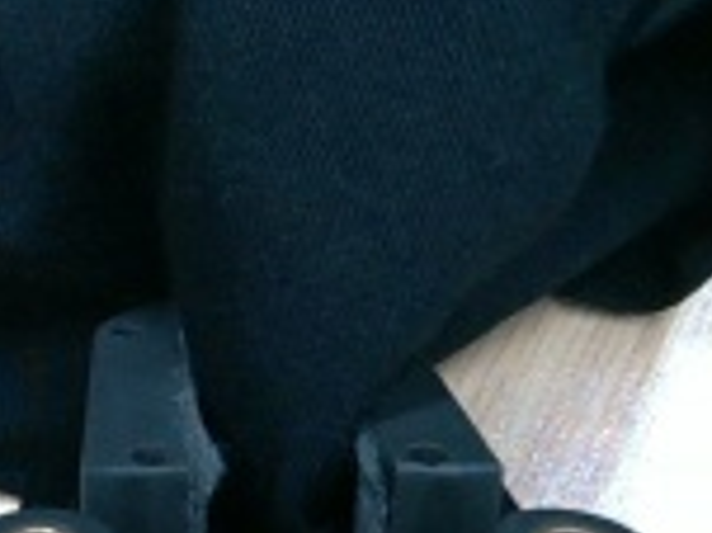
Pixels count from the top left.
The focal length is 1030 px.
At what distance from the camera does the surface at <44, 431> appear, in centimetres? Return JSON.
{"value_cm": 9.5}
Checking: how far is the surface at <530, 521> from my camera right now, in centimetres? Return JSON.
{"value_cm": 7.6}
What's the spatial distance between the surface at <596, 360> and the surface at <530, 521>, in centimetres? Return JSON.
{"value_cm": 4.9}
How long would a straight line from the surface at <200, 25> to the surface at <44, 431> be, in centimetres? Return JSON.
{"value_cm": 4.1}
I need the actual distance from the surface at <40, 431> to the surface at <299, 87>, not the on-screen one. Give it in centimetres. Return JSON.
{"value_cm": 4.1}
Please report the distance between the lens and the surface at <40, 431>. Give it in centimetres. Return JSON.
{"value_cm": 9.5}
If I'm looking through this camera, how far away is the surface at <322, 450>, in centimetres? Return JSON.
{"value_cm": 8.1}
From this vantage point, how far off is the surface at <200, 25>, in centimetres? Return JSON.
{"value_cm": 8.0}
